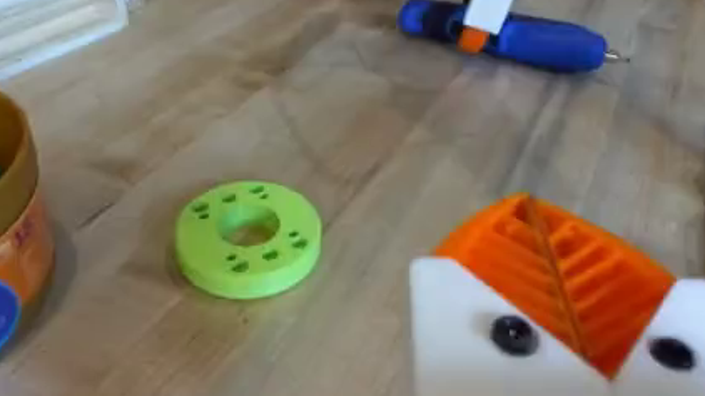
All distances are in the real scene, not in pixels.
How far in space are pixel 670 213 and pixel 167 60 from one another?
0.441 metres

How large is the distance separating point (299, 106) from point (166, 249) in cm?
18.8

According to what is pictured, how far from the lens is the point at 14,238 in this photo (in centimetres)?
28.9

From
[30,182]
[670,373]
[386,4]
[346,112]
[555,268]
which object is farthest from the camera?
[386,4]

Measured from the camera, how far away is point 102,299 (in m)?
0.349

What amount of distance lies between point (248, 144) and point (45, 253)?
0.587ft

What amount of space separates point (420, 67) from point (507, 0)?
0.327 ft

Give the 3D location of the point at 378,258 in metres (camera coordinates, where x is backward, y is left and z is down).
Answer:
(-0.385, -0.017, 0.038)

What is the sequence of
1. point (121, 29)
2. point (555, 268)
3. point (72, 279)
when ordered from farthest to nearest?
point (121, 29) > point (72, 279) > point (555, 268)

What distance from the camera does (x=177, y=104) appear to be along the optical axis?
50.8 cm

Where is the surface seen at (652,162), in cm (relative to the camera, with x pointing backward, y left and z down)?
(-48.2, -24.3, -2.8)

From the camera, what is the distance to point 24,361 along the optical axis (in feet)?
1.038

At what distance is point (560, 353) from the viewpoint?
0.351ft

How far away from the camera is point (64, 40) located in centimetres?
56.2

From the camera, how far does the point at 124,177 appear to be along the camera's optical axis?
433 mm

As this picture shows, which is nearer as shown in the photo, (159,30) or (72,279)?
(72,279)

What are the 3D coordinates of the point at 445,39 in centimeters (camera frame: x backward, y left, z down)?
(-62.0, -9.6, -16.3)

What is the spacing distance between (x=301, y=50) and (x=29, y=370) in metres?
0.380

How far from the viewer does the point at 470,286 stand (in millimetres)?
124

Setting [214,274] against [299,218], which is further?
[299,218]

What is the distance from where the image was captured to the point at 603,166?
1.563 feet

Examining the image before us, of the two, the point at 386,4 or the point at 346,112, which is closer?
the point at 346,112

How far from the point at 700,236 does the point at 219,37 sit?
18.05 inches
